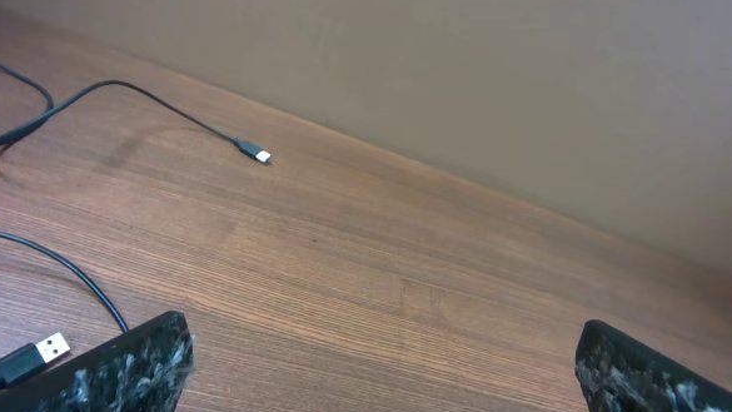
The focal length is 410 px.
The lateral and vertical move bringing the gripper in line with the USB plug seen at (23, 365) is 19.0cm to the left and 10.0cm down.
From the lens, the USB plug seen at (23, 365) is about 20.9cm away.
